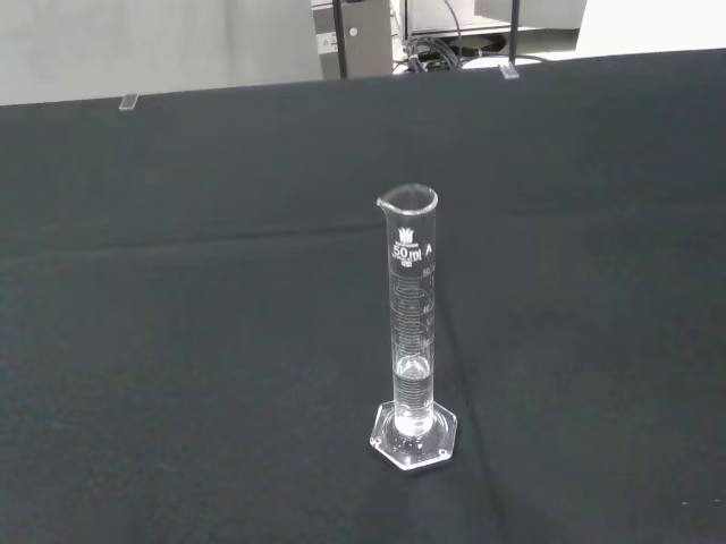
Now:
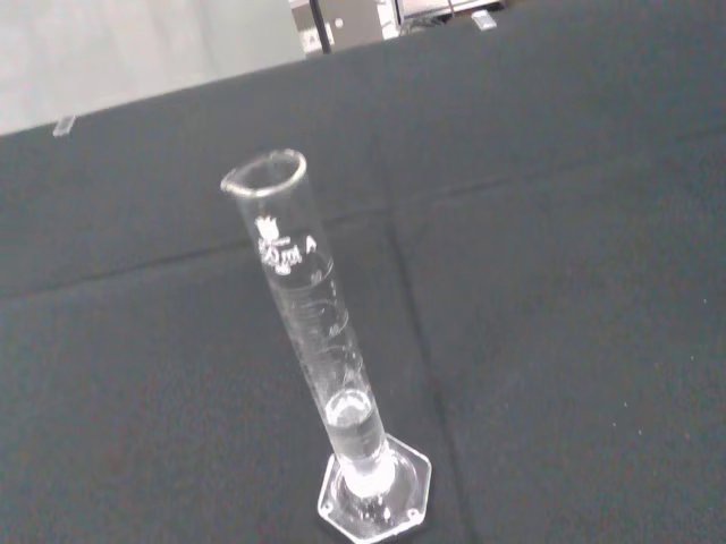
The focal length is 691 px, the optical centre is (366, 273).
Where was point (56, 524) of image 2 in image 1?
[160, 431]
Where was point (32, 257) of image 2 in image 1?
[113, 217]
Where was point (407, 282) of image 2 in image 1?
[439, 283]
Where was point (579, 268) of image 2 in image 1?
[575, 290]
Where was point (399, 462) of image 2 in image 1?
[435, 415]
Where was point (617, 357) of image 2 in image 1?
[599, 360]
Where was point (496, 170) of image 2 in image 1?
[513, 202]
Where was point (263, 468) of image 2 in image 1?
[326, 408]
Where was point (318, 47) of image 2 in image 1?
[329, 49]
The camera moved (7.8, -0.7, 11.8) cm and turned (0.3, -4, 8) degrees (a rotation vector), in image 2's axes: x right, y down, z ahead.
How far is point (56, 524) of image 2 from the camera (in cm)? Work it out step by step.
Match in image 1: (160, 431)
Lens distortion: small
Corrected for the turn = (160, 431) rotated by (-0.3, 4, -8) degrees = (235, 455)
Disparity in x = 235 - 56 = 179 px
Pixels from centre = 235 - 366 = -131 px
Depth = (focal length * move right - pixels from centre * move ahead) / disparity = (691 * 7.8 - (-131) * 11.8) / 179 = (5389.8 - (-1545.8)) / 179 = 6935.6 / 179 = 38.7 cm
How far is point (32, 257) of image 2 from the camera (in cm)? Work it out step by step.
Match in image 1: (113, 217)
Lens distortion: small
Corrected for the turn = (113, 217) rotated by (-0.3, 4, -8) degrees = (161, 253)
Disparity in x = 161 - 32 = 129 px
Pixels from centre = 161 - 366 = -205 px
Depth = (focal length * move right - pixels from centre * move ahead) / disparity = (691 * 7.8 - (-205) * 11.8) / 129 = (5389.8 - (-2419)) / 129 = 7808.8 / 129 = 60.5 cm
